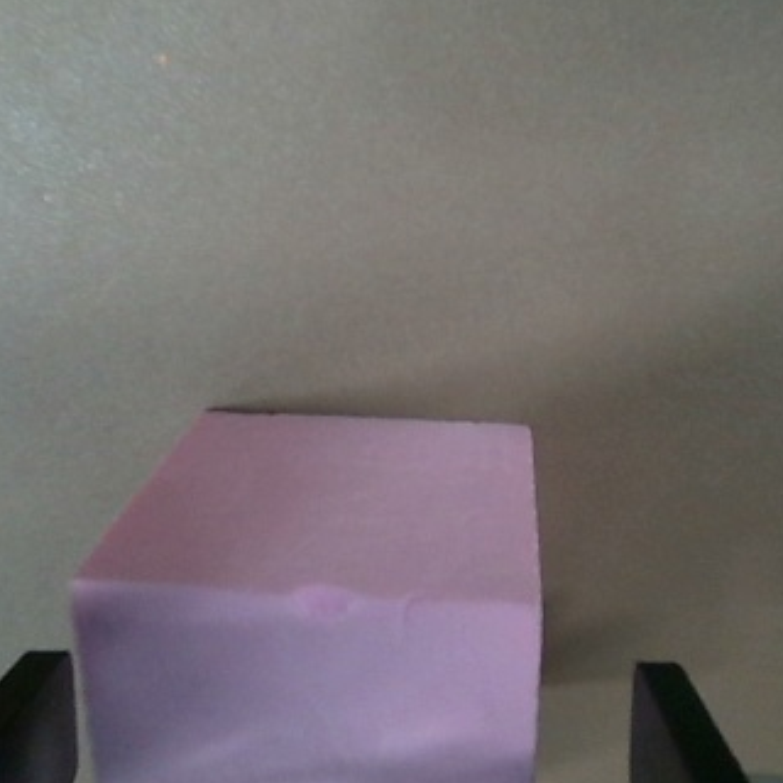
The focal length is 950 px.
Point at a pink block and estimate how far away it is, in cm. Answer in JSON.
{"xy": [311, 605], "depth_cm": 12.1}
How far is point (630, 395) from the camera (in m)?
0.172
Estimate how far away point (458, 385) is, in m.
0.174
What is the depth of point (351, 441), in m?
0.166
